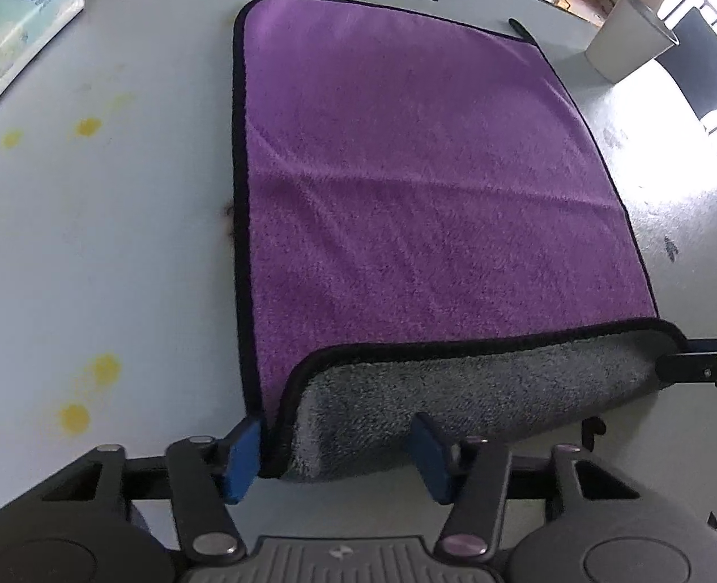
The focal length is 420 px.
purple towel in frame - yes
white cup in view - yes
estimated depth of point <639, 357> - 22.7 cm
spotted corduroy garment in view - no
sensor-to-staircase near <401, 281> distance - staircase not visible
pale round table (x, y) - <57, 261>
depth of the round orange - not in frame
